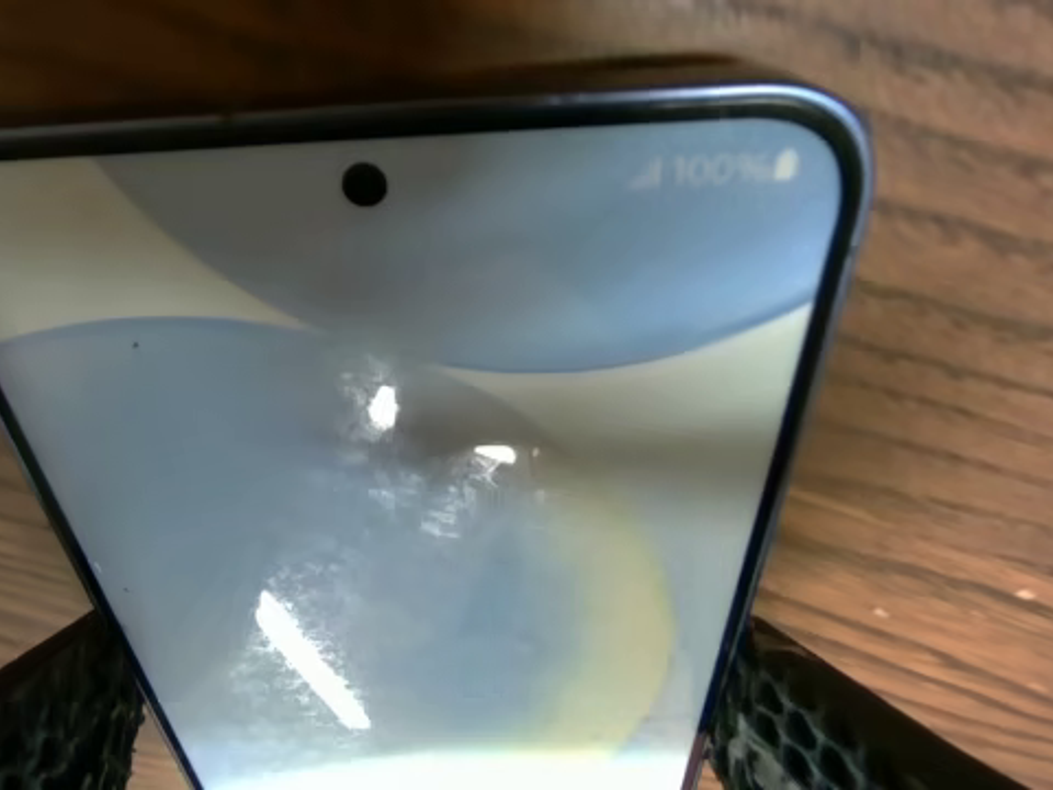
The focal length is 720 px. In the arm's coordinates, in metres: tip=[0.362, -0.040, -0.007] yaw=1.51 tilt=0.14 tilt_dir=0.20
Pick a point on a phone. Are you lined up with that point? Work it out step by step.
Phone: at (391, 343)
Spot straight below the gripper: (433, 648)
Offset right in the picture ≈ -0.004 m
Offset up in the picture ≈ 0.050 m
Picture right, in the arm's axes = (cos(yaw), sin(yaw)) = (cos(1.51), sin(1.51)) = (0.061, 0.998)
Picture up, in the arm's axes = (-sin(yaw), cos(yaw)) = (-0.998, 0.061)
Move = offset right · picture right + offset up · picture up = -0.004 · (0.061, 0.998) + 0.050 · (-0.998, 0.061) = (-0.050, -0.001) m
Target = tip + move = (0.362, -0.040) + (-0.050, -0.001) = (0.312, -0.041) m
Distance to move = √((-0.050)² + (-0.001)²) = 0.050 m
Lined up (within 0.02 m)? 0.050 ≥ 0.02, so no
